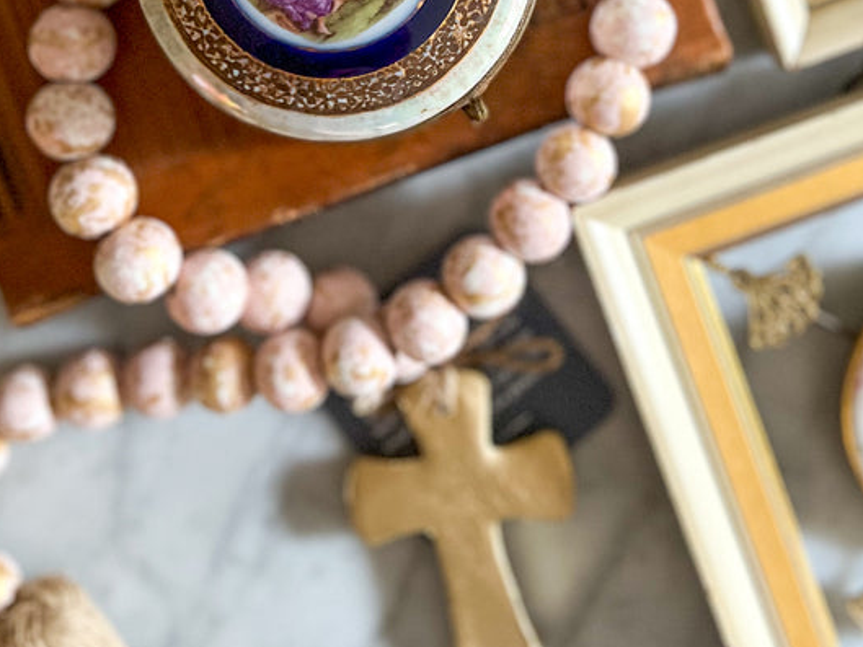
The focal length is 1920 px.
[INFO] real distance the wooden book at pixel <178, 147> to the black hang tag at pixel <511, 391> (millimetres): 94
[INFO] est. distance the gilded metal corner ornament at pixel <777, 299> to the pink bead garland at pixel <278, 282> (millimetres): 108
[INFO] the pink bead garland distance from lens (millimetres): 406
[INFO] the wooden book observed depth (millimetres): 397
